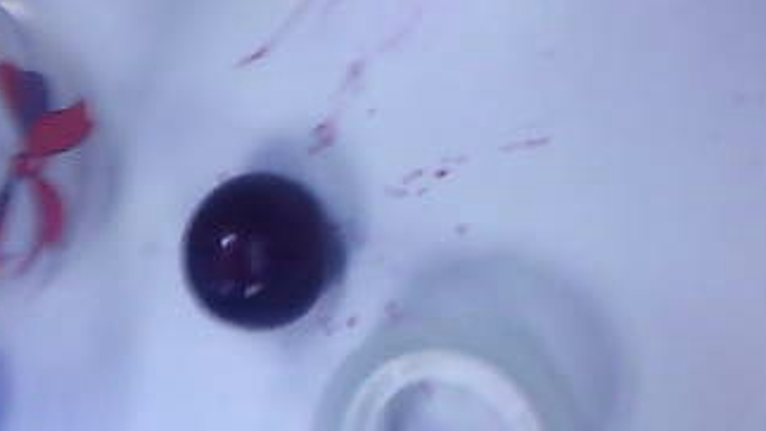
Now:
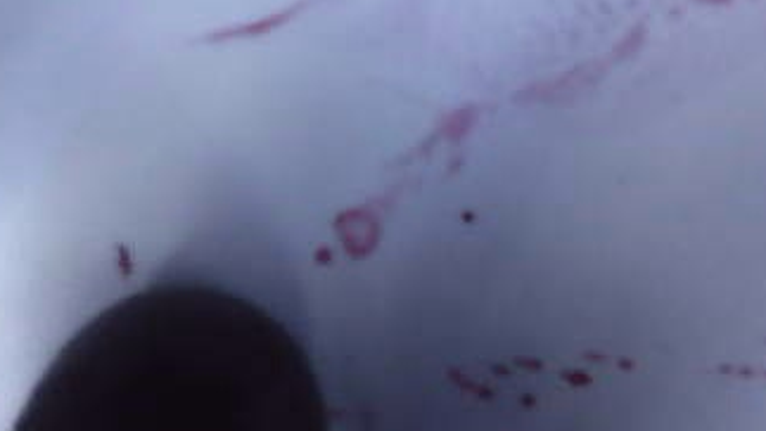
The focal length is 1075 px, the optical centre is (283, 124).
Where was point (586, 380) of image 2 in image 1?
[445, 173]
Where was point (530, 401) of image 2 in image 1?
[424, 191]
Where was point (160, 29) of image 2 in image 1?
[216, 67]
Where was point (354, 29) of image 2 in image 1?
[299, 41]
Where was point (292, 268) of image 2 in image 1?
[299, 159]
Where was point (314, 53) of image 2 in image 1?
[285, 57]
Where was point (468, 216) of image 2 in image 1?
[371, 111]
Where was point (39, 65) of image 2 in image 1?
[167, 99]
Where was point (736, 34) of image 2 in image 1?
out of view
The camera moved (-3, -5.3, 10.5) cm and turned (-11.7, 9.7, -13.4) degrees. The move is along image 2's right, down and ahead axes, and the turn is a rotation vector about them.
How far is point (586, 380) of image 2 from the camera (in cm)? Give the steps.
Match in image 1: (445, 173)
Lens distortion: small
Without the rotation = (445, 173) rotated by (11.7, -9.7, 13.4) degrees = (273, -31)
Parallax in y = -31 − 380 = -411 px
Pixels from centre = -31 − 124 = -155 px
Depth = (focal length × move down − pixels from centre × move ahead) / parallax = (1075 × (-5.3) − (-155) × 10.5) / (-411) = (-5697.5 − (-1627.5)) / (-411) = -4070 / (-411) = 9.9 cm
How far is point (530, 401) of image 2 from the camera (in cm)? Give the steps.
Match in image 1: (424, 191)
Lens distortion: small
Without the rotation = (424, 191) rotated by (11.7, -9.7, 13.4) degrees = (249, -18)
Parallax in y = -18 − 401 = -419 px
Pixels from centre = -18 − 124 = -142 px
Depth = (focal length × move down − pixels from centre × move ahead) / parallax = (1075 × (-5.3) − (-142) × 10.5) / (-419) = (-5697.5 − (-1491)) / (-419) = -4206.5 / (-419) = 10.0 cm
